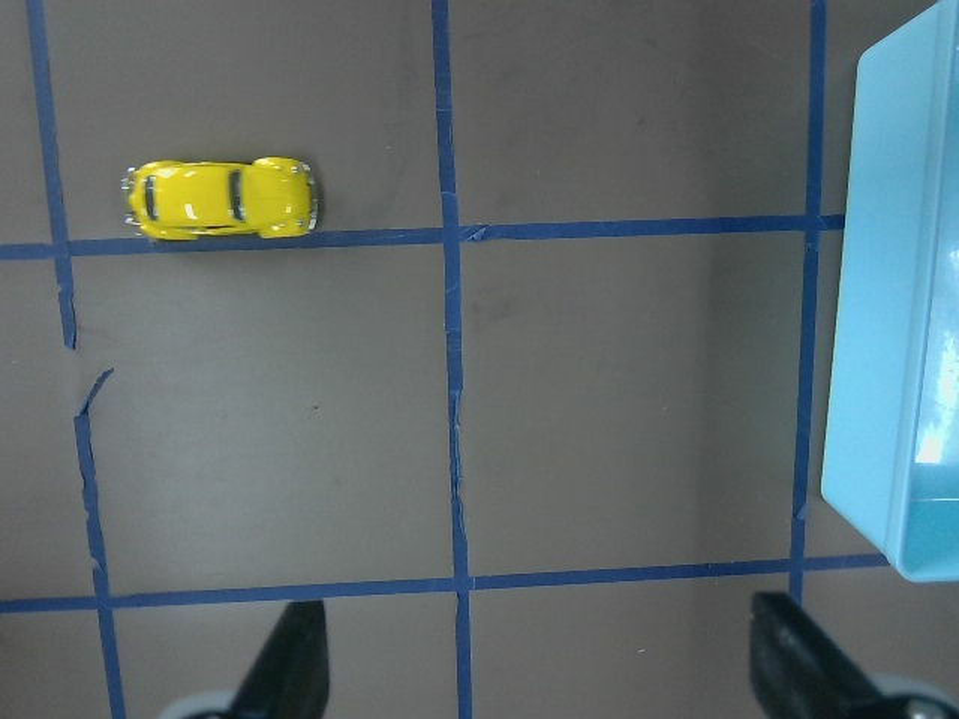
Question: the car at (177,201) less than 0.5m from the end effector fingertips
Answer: Yes.

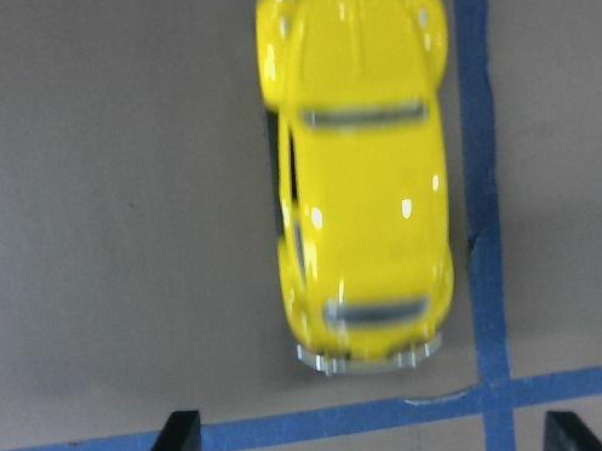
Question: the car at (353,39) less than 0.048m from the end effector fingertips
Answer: No.

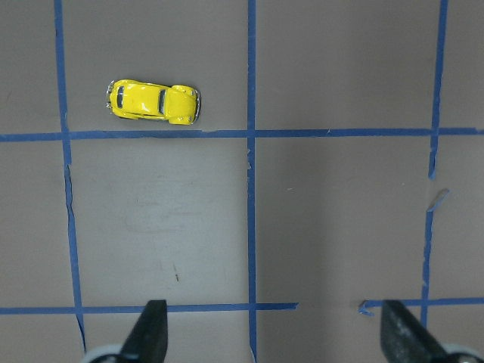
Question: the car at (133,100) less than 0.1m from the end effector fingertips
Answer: No.

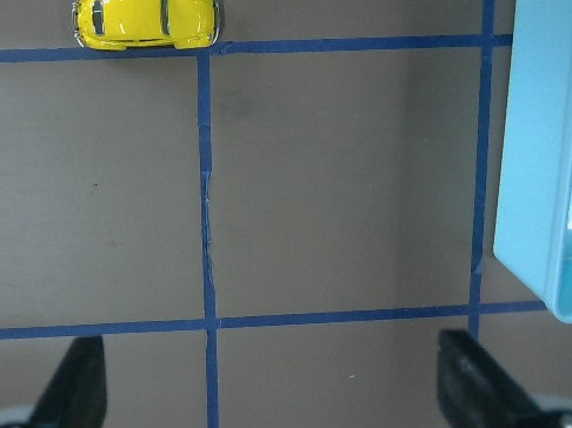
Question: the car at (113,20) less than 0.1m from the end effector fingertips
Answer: No.

